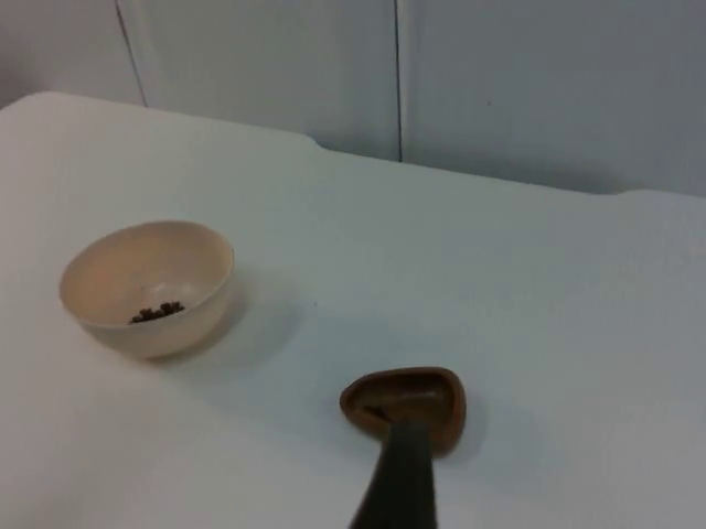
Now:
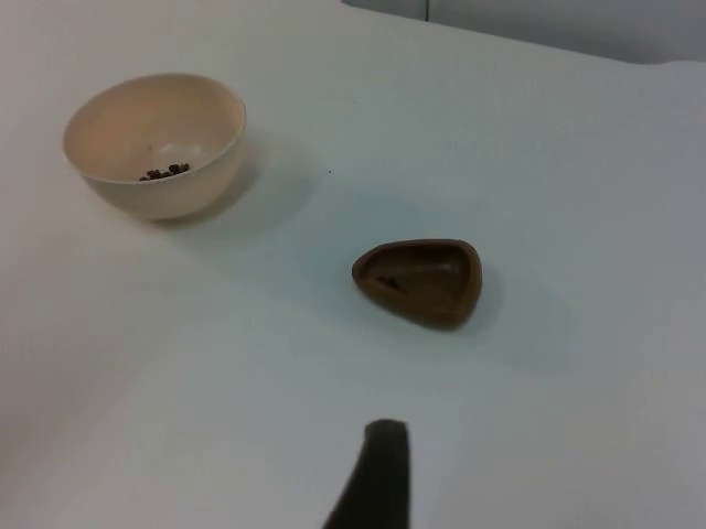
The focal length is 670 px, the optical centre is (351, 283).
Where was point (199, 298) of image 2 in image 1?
[189, 435]
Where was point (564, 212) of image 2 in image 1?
[539, 335]
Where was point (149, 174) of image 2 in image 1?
[141, 313]
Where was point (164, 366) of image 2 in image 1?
[155, 508]
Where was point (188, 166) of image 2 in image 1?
[179, 305]
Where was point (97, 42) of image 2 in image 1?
[93, 190]
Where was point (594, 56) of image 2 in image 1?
[555, 189]
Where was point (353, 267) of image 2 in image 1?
[340, 398]
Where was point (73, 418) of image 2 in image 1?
out of view
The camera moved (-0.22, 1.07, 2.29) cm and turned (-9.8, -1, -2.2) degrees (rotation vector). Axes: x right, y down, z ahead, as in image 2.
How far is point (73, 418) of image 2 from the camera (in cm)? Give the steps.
In image 1: out of view, so can't triangulate
Estimated depth: about 44.6 cm
